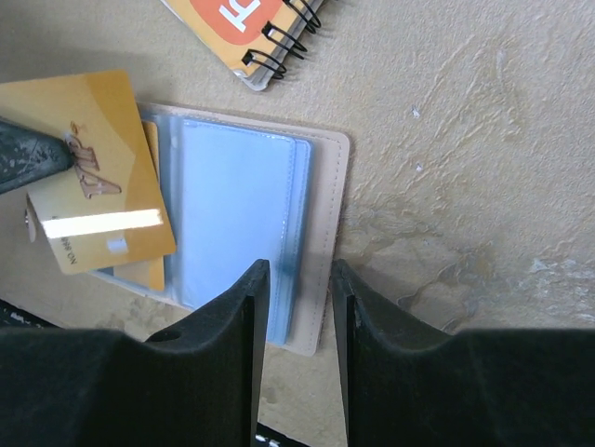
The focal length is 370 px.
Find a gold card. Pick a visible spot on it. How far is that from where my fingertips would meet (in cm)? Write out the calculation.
Where the fingertips would meet: pixel (300, 267), depth: about 15.0 cm
Gold card: pixel (99, 209), depth: about 16.9 cm
Forward = object depth - fingertip depth = 16.9 - 15.0 = 1.9 cm
Right of the fingertips: about -9.4 cm
Down from the fingertips: about -2.4 cm
Straight-line distance = sqrt(forward^2 + right^2 + down^2) = sqrt(1.9^2 + (-9.4)^2 + (-2.4)^2) = 9.9 cm
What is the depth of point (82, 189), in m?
0.16
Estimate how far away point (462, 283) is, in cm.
14.2
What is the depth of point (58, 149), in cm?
14.8
